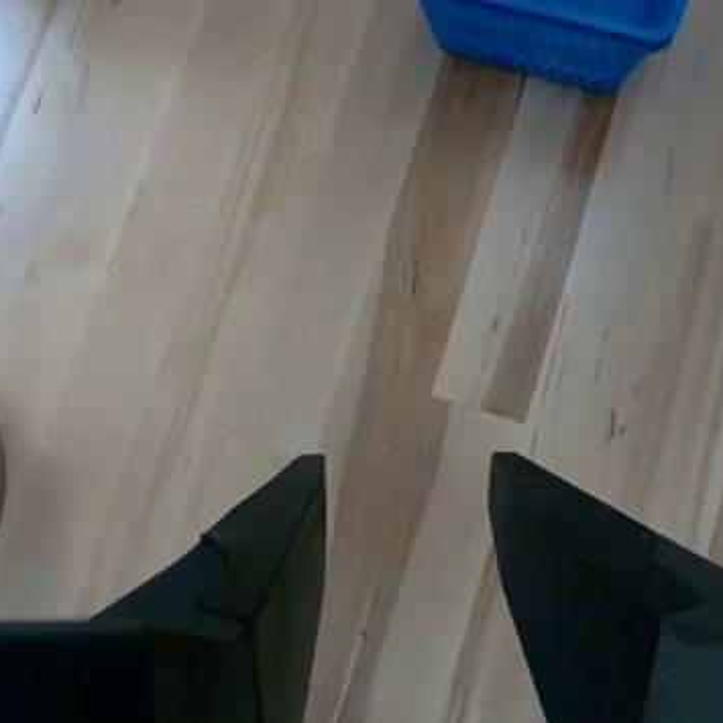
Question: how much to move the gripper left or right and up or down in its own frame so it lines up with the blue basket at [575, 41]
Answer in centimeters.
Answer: 8.2 cm to the right and 9.3 cm up.

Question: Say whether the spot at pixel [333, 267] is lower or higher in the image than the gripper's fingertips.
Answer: Higher.

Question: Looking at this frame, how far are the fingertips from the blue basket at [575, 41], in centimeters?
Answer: Approximately 24.7 cm.

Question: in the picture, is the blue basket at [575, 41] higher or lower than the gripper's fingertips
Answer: Higher.

